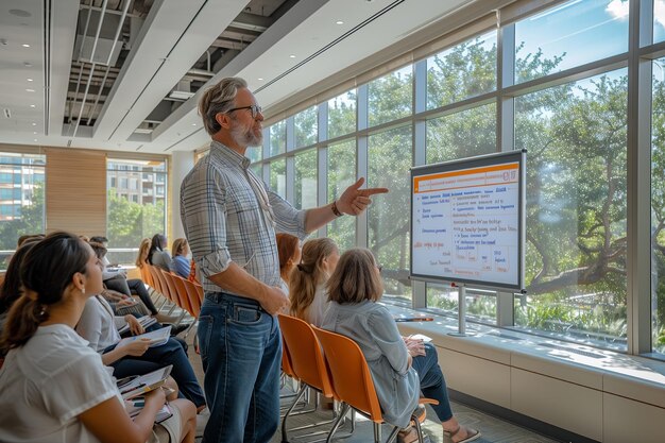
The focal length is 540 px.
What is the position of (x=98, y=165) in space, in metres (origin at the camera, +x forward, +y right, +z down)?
(13.37, -5.84, -1.40)

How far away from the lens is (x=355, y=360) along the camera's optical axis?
2.52 m

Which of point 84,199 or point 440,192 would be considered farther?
point 84,199

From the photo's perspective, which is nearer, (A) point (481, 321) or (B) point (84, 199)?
(A) point (481, 321)

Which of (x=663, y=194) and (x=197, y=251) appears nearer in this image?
(x=197, y=251)

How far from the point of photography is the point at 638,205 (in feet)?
11.5

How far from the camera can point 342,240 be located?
23.6ft

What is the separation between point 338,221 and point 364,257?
4.50 m

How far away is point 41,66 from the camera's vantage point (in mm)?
6367

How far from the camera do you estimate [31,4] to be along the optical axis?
4.62 m

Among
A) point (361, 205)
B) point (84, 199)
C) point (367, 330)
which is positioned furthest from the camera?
point (84, 199)

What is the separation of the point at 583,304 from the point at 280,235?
2.29 m

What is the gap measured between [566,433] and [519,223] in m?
1.37

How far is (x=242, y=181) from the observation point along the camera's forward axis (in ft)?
6.00

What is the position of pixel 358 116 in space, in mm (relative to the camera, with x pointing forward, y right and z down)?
(6664, 324, -1308)

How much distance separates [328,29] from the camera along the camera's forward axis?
509cm

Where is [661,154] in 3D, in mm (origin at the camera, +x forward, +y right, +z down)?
(3482, 2137, -435)

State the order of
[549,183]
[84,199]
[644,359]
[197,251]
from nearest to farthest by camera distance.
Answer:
1. [197,251]
2. [644,359]
3. [549,183]
4. [84,199]

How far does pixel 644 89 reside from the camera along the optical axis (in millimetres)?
3533

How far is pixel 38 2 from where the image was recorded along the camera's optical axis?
4590mm

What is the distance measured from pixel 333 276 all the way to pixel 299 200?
19.0 ft

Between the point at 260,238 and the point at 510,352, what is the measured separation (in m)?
2.53

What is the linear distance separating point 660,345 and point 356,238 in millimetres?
3819
